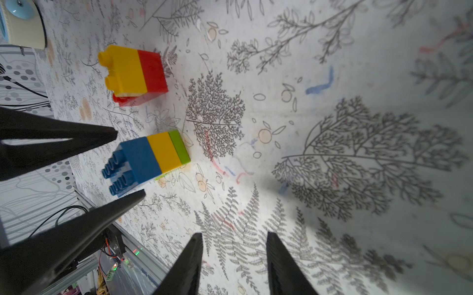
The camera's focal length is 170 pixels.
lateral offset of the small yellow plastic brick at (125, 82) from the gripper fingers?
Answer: 82 mm to the left
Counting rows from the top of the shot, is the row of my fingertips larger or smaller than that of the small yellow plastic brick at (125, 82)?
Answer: larger
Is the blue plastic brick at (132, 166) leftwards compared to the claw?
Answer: yes
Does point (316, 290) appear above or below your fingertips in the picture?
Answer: below
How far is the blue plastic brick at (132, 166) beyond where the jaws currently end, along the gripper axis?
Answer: 39 mm
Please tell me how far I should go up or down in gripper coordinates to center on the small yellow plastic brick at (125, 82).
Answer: 73 mm up
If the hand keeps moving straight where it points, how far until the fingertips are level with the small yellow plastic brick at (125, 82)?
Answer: 68 mm
